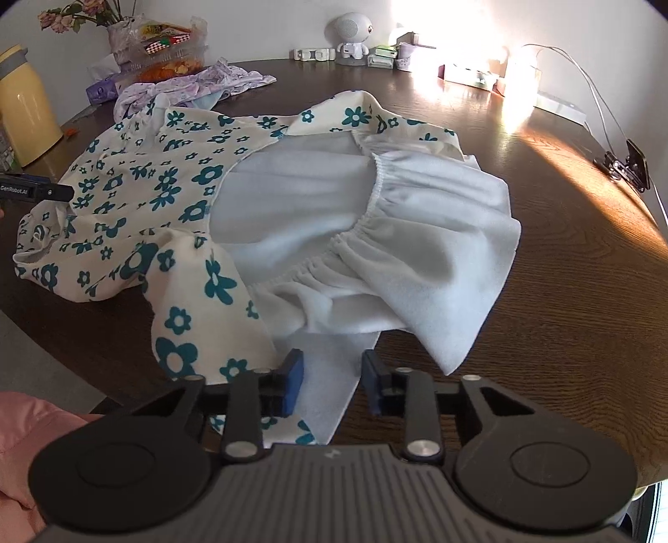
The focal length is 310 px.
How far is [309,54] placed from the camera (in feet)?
1.939

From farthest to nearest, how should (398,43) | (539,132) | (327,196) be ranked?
(398,43) → (539,132) → (327,196)

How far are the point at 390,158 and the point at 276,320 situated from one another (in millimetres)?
173

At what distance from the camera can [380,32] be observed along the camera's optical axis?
54.5 cm

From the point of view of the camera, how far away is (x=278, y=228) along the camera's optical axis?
0.737 ft

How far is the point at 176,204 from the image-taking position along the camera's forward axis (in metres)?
0.246

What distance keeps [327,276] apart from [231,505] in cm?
14.8

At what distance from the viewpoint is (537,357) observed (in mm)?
167

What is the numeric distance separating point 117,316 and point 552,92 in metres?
0.865

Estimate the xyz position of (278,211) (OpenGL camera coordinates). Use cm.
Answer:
(-4.4, 5.7, -24.3)

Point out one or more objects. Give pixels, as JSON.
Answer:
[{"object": "yellow flask", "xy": [25, 105]}, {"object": "clip", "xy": [626, 167]}]

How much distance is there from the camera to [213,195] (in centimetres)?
24.8

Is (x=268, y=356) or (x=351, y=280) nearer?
(x=268, y=356)

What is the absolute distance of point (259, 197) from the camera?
0.254 meters

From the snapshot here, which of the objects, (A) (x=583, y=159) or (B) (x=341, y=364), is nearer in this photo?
(B) (x=341, y=364)

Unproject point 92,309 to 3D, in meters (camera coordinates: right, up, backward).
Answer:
(-0.188, -0.020, -0.189)

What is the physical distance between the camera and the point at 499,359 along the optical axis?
16.8 centimetres

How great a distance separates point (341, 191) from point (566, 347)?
8.34 inches
